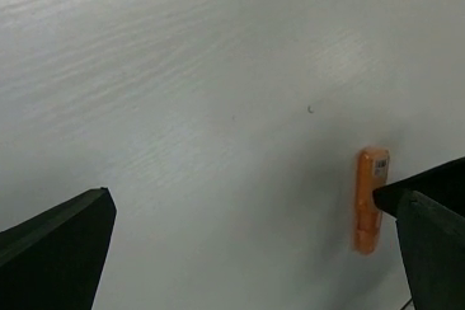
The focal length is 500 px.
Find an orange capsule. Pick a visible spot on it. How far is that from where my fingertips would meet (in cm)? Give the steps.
Where the fingertips would meet: pixel (250, 202), depth ≈ 14.9 cm
Orange capsule: pixel (374, 159), depth ≈ 36.8 cm
Forward = object depth - fingertip depth = 36.8 - 14.9 = 21.9 cm
Right of the fingertips ≈ 8.1 cm
Down from the fingertips ≈ -0.4 cm
Total distance = sqrt(forward^2 + right^2 + down^2) = sqrt(21.9^2 + 8.1^2 + (-0.4)^2) = 23.4 cm
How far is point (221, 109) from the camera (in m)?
0.28
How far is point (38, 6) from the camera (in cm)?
21.3
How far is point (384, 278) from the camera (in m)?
0.43
